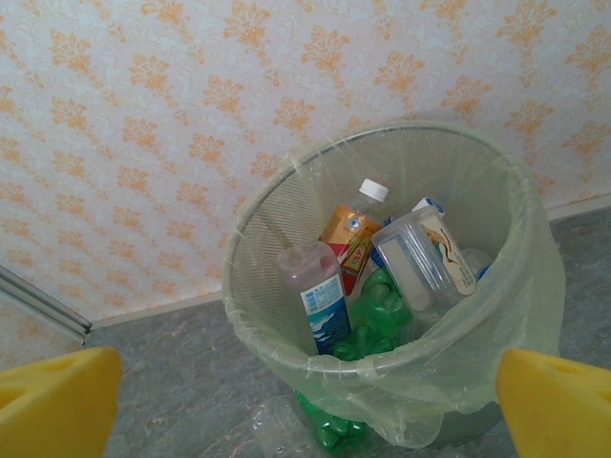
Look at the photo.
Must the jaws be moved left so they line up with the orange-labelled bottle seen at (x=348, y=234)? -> no
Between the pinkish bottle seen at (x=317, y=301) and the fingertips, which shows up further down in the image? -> the fingertips
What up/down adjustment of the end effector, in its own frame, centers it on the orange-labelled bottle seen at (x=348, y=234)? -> 4.4 inches down
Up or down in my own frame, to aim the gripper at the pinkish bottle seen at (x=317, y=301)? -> down
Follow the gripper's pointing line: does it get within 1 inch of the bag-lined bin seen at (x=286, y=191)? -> no
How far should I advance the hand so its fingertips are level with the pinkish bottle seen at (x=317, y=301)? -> approximately 8.4 inches
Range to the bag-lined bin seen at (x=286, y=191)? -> approximately 16.2 inches
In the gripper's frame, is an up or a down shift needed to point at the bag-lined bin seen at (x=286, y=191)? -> down
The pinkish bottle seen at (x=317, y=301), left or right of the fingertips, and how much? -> 0.3 inches to the right
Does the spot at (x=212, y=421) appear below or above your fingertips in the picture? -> below
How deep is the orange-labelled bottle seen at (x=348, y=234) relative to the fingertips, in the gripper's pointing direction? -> approximately 11.5 inches
